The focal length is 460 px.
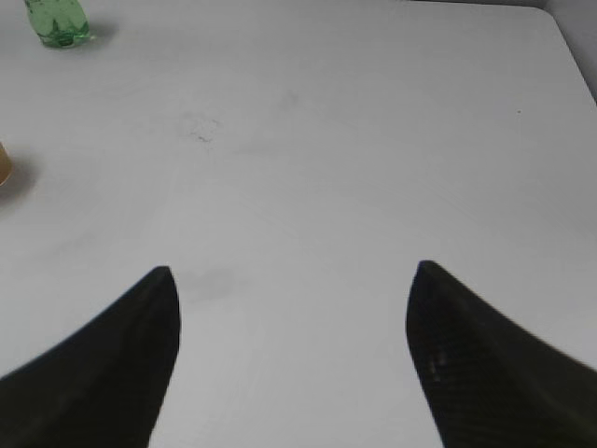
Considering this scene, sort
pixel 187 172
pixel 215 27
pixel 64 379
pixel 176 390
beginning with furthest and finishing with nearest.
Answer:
pixel 215 27
pixel 187 172
pixel 176 390
pixel 64 379

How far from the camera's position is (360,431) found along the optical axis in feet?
0.973

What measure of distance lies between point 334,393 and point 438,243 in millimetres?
151

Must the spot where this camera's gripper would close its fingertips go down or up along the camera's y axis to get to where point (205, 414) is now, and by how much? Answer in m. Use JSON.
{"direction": "down", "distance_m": 0.111}

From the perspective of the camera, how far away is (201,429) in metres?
0.298

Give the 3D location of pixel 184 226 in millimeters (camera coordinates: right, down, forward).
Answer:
(-100, 17, 393)

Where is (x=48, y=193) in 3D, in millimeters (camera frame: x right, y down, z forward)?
(-226, -12, 415)

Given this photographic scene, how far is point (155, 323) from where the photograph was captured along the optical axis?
10.0cm

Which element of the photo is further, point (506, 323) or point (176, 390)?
point (176, 390)

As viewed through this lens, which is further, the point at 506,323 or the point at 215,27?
the point at 215,27

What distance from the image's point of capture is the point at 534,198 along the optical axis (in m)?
0.410

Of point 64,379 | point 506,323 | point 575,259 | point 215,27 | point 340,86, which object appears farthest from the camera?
point 215,27

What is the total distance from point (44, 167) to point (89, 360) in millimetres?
418

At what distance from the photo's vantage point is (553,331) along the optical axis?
1.103ft

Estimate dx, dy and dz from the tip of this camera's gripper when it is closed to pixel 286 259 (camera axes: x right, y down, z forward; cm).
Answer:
(-1.0, 1.7, 25.3)

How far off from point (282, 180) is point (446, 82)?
227mm

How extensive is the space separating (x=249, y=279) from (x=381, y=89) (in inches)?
10.47

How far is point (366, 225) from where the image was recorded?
1.289 feet

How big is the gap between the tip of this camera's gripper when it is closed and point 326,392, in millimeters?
215

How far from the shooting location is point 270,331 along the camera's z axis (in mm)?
336

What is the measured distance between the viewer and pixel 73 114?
47.8 cm

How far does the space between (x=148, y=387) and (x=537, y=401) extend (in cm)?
7.4

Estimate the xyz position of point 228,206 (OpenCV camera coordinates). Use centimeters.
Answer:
(-6.4, 0.0, 40.6)

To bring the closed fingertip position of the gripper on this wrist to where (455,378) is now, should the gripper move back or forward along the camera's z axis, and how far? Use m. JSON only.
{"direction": "back", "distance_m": 0.026}

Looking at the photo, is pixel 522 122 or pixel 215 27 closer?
pixel 522 122

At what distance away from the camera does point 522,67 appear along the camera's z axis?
523mm

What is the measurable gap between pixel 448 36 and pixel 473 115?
141 millimetres
